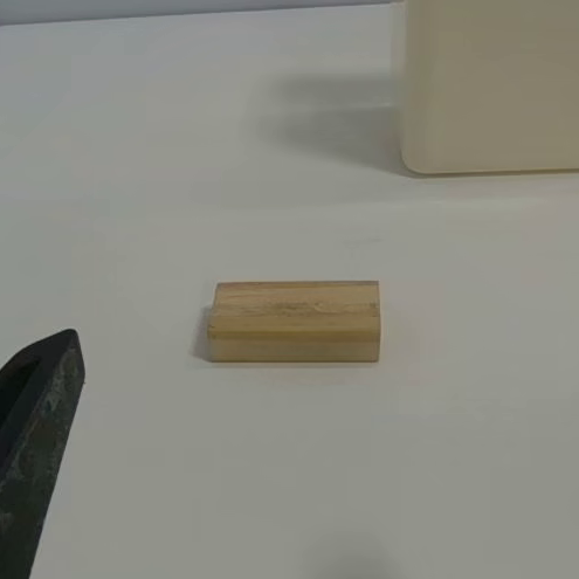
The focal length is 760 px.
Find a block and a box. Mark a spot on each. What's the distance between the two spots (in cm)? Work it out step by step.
Block: pixel (293, 322), depth ~ 27.2 cm
Box: pixel (530, 61), depth ~ 32.6 cm
Gap across the image ~ 15.6 cm
Depth gap = 32.6 - 27.2 = 5.4 cm
Straight-line distance = sqrt(gap across the image**2 + depth gap**2) = sqrt(15.6**2 + 5.4**2) = 16.5 cm
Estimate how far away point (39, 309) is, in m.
0.313
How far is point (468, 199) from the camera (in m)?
0.355
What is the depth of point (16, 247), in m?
0.350
